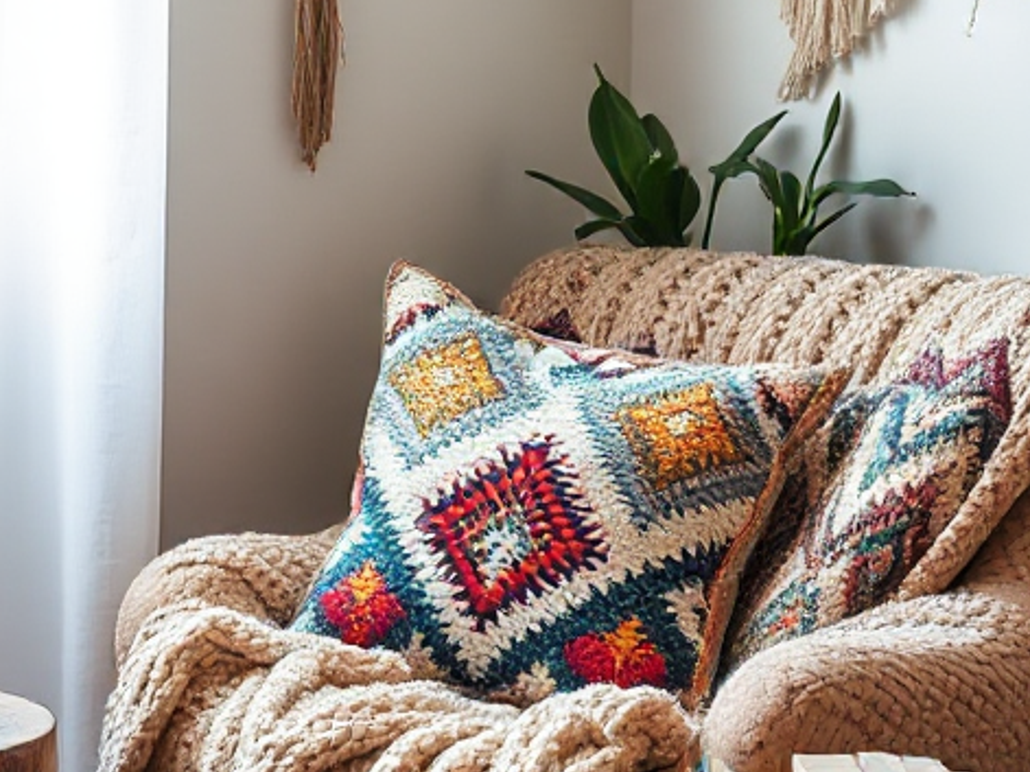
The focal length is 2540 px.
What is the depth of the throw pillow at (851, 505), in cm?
223.2
